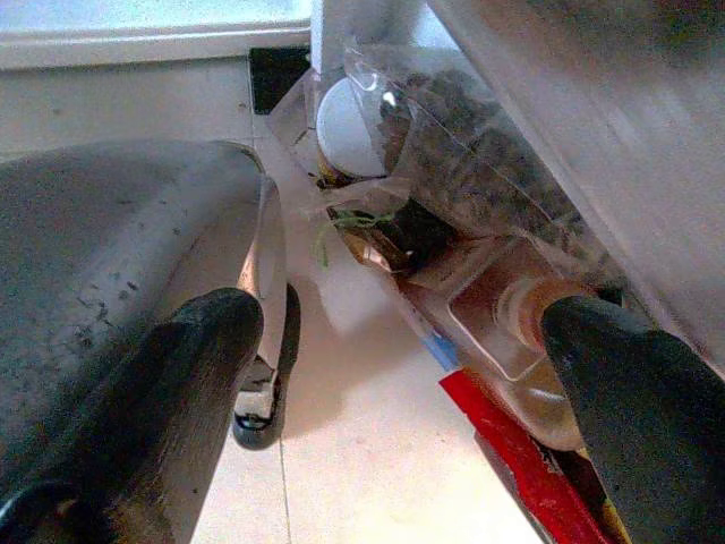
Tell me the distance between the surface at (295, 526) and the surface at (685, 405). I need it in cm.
Approximately 58.9 cm
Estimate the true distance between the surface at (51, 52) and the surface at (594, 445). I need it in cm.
Approximately 63.0 cm
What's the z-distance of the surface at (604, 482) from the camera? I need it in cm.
Approximately 8.3 cm
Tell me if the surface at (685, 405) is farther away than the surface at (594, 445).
Nope
